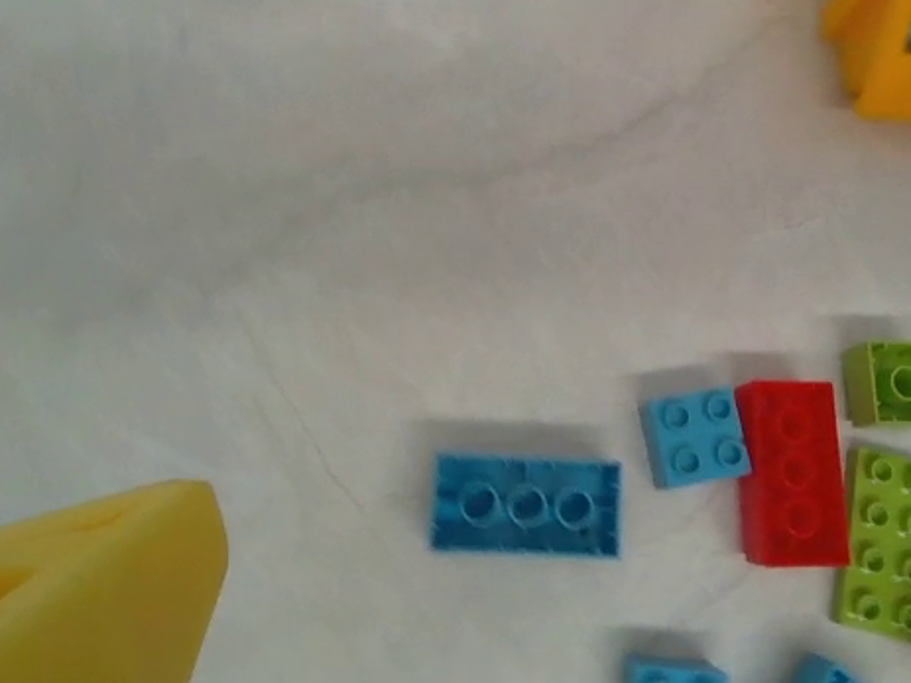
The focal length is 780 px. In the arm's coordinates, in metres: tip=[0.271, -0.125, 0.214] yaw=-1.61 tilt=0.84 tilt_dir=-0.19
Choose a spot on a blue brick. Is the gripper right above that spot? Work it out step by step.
Blue brick: at (500, 502)
Spot straight below the gripper: (480, 530)
Offset right in the image ≈ 0.007 m
Offset up in the image ≈ 0.008 m
Image right, in the arm's axes = (cos(yaw), sin(yaw)) = (cos(-1.61), sin(-1.61)) = (-0.039, -0.999)
Image up, in the arm's axes = (-sin(yaw), cos(yaw)) = (0.999, -0.039)
Move = offset right × image right + offset up × image up = 0.007 × (-0.039, -0.999) + 0.008 × (0.999, -0.039) = (0.008, -0.007) m
Goal = tip + move = (0.271, -0.125) + (0.008, -0.007) = (0.279, -0.132) m
Length of the move = √(0.008² + (-0.007)²) = 0.011 m
Lined up (within 0.02 m)? 0.011 < 0.02, so yes
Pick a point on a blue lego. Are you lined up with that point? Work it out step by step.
Blue lego: at (691, 432)
Spot straight below the gripper: (480, 530)
Offset right in the image ≈ 0.075 m
Offset up in the image ≈ 0.032 m
Image right, in the arm's axes = (cos(yaw), sin(yaw)) = (cos(-1.61), sin(-1.61)) = (-0.039, -0.999)
Image up, in the arm's axes = (-sin(yaw), cos(yaw)) = (0.999, -0.039)
Move = offset right × image right + offset up × image up = 0.075 × (-0.039, -0.999) + 0.032 × (0.999, -0.039) = (0.029, -0.076) m
Goal = tip + move = (0.271, -0.125) + (0.029, -0.076) = (0.300, -0.201) m
Length of the move = √(0.029² + (-0.076)²) = 0.081 m
Lined up (within 0.02 m)? 0.081 ≥ 0.02, so no
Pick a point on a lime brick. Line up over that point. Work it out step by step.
Lime brick: at (894, 378)
Spot straight below the gripper: (480, 530)
Offset right in the image ≈ 0.160 m
Offset up in the image ≈ 0.053 m
Image right, in the arm's axes = (cos(yaw), sin(yaw)) = (cos(-1.61), sin(-1.61)) = (-0.039, -0.999)
Image up, in the arm's axes = (-sin(yaw), cos(yaw)) = (0.999, -0.039)
Move = offset right × image right + offset up × image up = 0.160 × (-0.039, -0.999) + 0.053 × (0.999, -0.039) = (0.047, -0.162) m
Goal = tip + move = (0.271, -0.125) + (0.047, -0.162) = (0.318, -0.287) m
Length of the move = √(0.047² + (-0.162)²) = 0.169 m
Lined up to begin with (within 0.02 m)? 0.169 ≥ 0.02, so no
